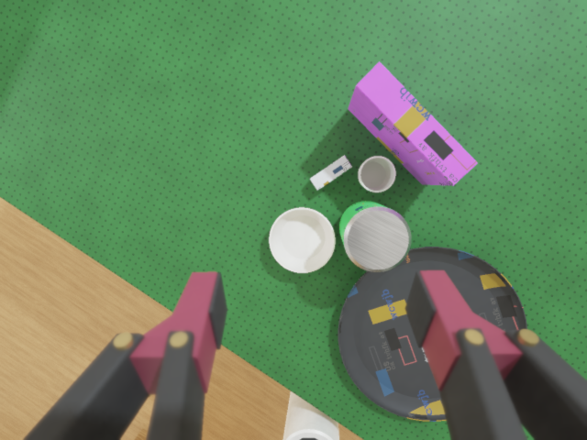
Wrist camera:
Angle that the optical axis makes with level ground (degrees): 82
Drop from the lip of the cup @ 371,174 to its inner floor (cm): 4
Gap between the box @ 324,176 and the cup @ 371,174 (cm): 1
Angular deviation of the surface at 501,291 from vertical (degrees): 63
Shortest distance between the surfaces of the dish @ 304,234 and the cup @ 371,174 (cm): 6
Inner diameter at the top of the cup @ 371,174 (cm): 4
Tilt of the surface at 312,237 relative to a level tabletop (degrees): 0
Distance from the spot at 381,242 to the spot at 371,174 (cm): 13
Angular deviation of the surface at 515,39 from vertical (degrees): 90
